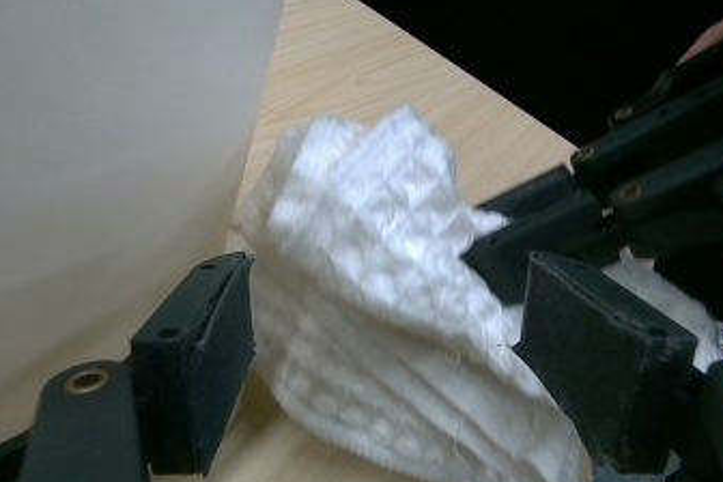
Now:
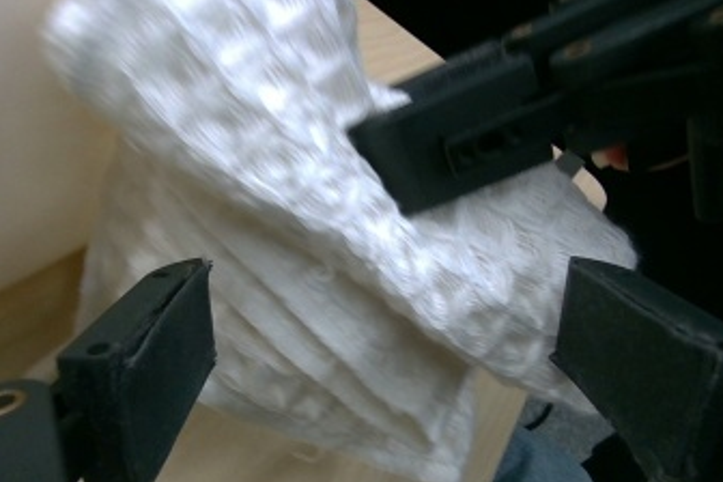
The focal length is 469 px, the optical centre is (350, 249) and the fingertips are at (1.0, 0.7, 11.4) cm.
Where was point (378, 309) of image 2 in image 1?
[494, 384]
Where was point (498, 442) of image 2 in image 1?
out of view
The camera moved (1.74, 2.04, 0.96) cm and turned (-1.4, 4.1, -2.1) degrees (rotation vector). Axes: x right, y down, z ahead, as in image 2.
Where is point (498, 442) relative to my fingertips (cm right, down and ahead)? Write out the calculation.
Match in image 1: out of view, so can't triangulate
Estimated depth ~ 21.1 cm
Right of the camera = (x - centre x) * depth / focal length = (498 - 350) * 21.1 / 469 = 6.7 cm
Down from the camera = (y - centre y) * depth / focal length = (442 - 249) * 21.1 / 469 = 8.7 cm
From the fingertips = (right, down, depth) - fingertips = (6.7, 8.7, 21.1) - (1.0, 0.7, 11.4) = (5.7, 8.0, 9.7) cm
Would the fingertips close on that exact spot? no
